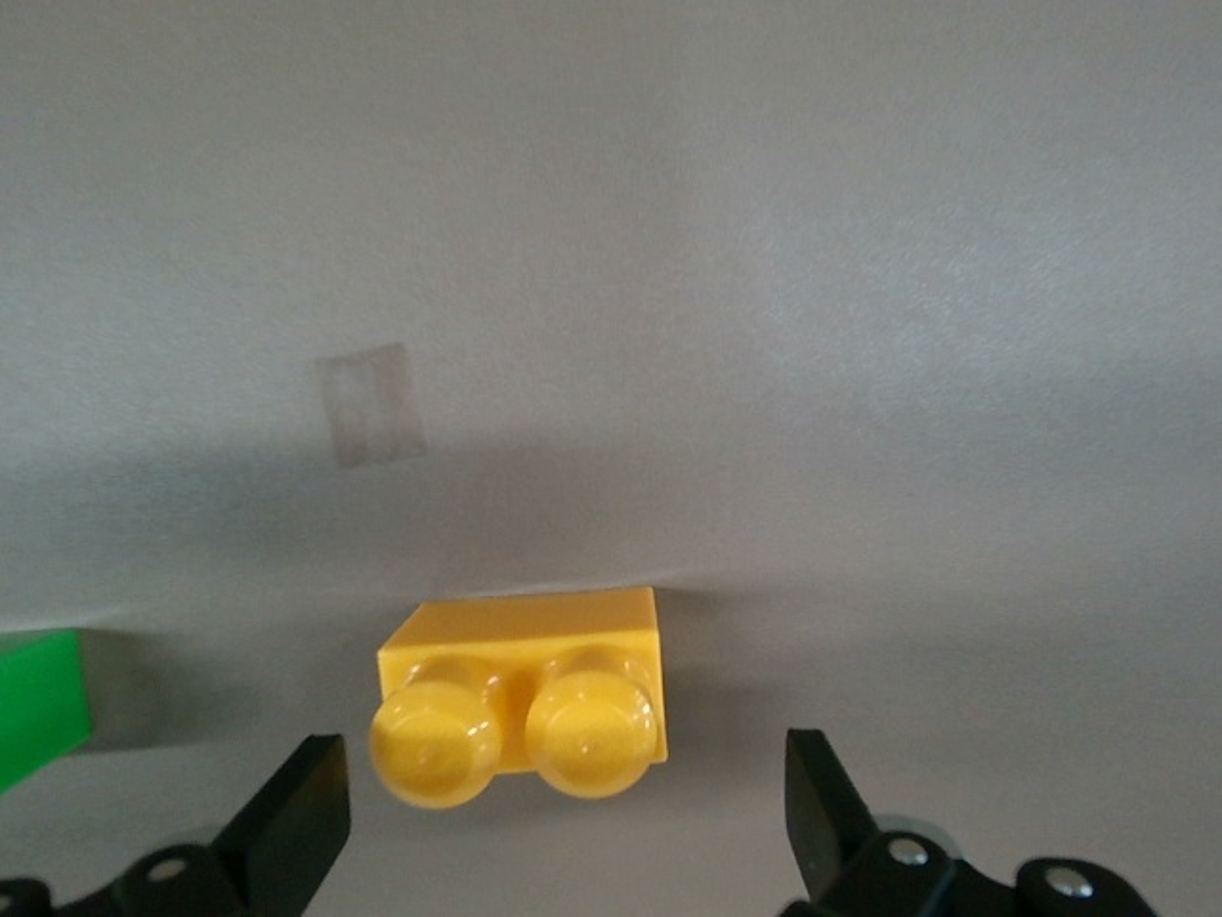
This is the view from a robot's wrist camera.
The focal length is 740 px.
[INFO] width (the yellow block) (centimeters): 6.0
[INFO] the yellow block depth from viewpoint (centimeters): 16.0
